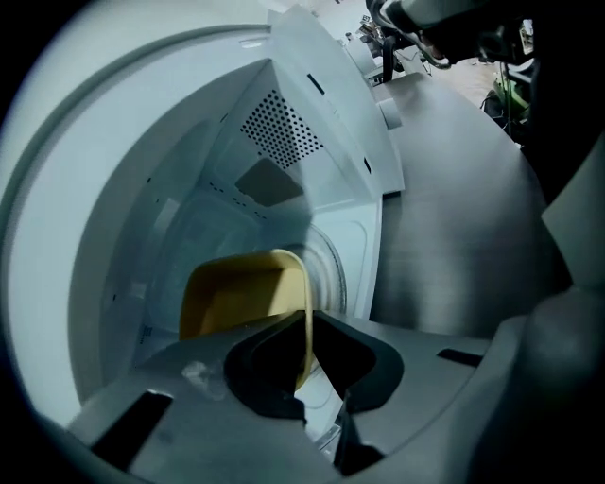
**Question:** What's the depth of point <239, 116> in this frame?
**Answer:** 100 mm

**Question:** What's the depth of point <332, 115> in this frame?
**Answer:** 96 mm

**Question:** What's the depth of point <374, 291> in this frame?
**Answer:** 160 mm

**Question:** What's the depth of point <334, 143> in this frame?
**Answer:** 109 mm

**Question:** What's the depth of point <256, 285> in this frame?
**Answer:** 147 mm

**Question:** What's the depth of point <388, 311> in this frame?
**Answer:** 140 mm

